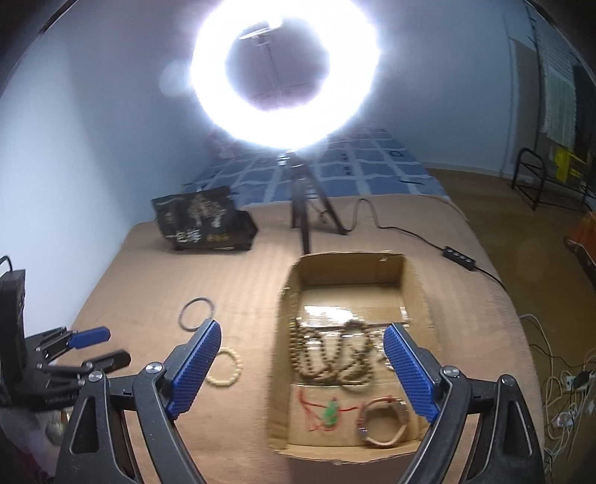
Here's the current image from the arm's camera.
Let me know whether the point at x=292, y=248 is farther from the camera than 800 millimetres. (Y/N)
N
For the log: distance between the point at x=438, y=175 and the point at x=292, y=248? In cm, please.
~151.4 centimetres
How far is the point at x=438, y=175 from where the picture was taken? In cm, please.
Maybe 138.7 centimetres.
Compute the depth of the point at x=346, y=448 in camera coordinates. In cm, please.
It's 18.2 centimetres away.
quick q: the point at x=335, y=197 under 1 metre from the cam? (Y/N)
Y
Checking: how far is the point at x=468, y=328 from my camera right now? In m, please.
Somewhere near 0.263 metres.
